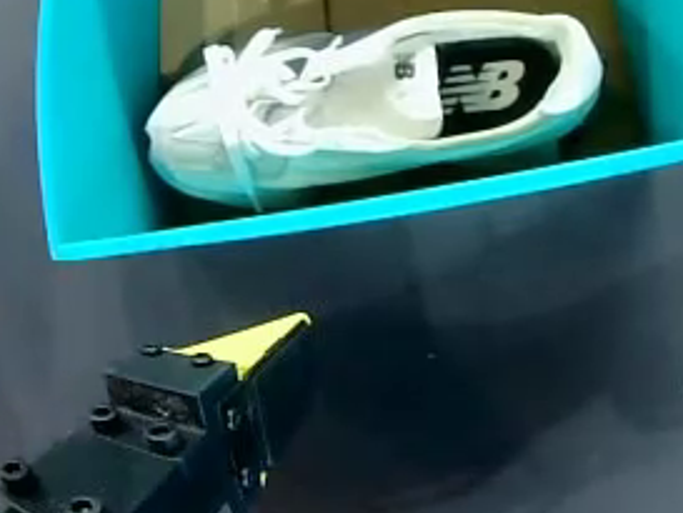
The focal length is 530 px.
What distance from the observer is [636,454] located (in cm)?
34.5

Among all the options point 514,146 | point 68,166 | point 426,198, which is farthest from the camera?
point 68,166

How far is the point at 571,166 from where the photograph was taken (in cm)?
20.1

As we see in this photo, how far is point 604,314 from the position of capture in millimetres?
336

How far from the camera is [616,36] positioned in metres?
0.305

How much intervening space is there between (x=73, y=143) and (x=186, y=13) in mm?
156

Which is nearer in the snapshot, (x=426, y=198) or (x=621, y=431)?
(x=426, y=198)

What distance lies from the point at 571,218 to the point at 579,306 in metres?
0.063

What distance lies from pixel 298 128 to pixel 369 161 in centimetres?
4.1

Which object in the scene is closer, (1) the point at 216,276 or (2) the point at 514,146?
(2) the point at 514,146

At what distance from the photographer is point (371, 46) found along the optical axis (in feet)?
0.827

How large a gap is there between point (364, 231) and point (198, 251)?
0.438 ft

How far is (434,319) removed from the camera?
0.364m

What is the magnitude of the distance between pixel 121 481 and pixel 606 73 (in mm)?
360

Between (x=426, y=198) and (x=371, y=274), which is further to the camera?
(x=371, y=274)

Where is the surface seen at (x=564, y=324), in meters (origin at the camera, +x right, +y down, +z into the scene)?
(0.151, 0.052, 0.344)

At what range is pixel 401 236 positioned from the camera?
36.2 cm

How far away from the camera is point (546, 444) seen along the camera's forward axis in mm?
359

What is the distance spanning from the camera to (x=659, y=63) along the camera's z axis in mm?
258

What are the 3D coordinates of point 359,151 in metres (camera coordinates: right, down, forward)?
(0.008, -0.050, 0.251)

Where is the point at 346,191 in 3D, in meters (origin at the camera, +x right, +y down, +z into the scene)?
(0.003, -0.040, 0.326)

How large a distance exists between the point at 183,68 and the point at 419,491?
0.369 meters

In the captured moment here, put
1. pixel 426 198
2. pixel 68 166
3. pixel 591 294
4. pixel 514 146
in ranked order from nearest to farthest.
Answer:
pixel 426 198
pixel 514 146
pixel 68 166
pixel 591 294
